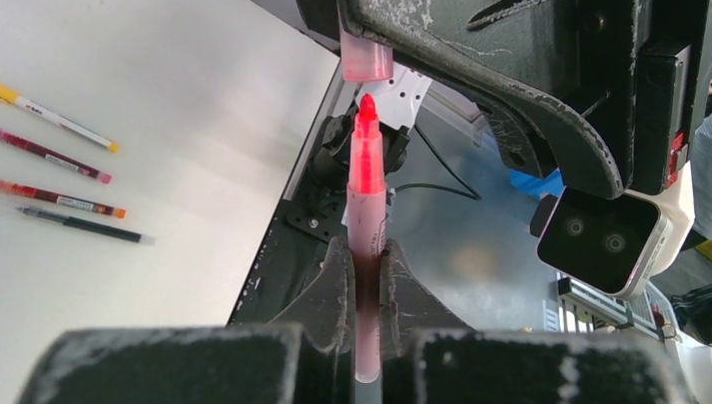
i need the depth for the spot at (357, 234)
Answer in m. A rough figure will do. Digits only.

0.12

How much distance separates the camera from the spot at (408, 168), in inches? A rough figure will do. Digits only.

27

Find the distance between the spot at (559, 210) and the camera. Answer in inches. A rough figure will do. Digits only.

7

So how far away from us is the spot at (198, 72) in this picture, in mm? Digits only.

577

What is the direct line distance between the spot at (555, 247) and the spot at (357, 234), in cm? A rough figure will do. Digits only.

11

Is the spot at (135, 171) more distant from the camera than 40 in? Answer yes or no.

no

